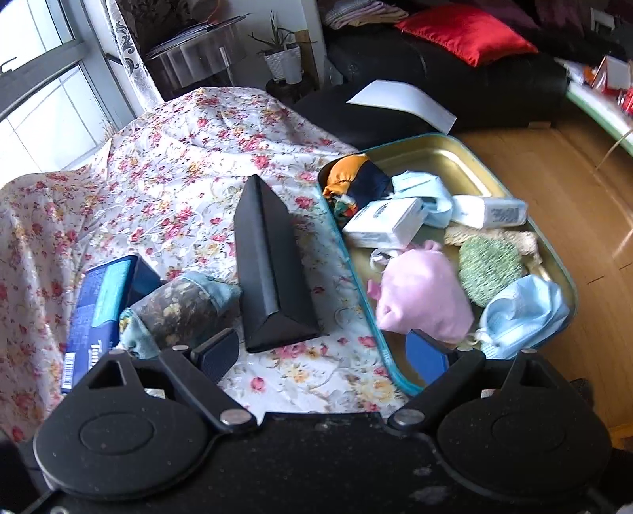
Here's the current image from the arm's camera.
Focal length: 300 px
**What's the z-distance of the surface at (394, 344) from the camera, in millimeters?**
Approximately 229 millimeters.

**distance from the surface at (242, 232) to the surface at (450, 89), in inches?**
Approximately 33.7 inches.

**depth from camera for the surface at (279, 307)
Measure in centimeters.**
Approximately 19.3 centimeters.

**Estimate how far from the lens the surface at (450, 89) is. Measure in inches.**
Approximately 29.8 inches.

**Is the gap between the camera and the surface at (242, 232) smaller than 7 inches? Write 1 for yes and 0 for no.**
0

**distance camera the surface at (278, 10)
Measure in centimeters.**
Approximately 76.7 centimeters.

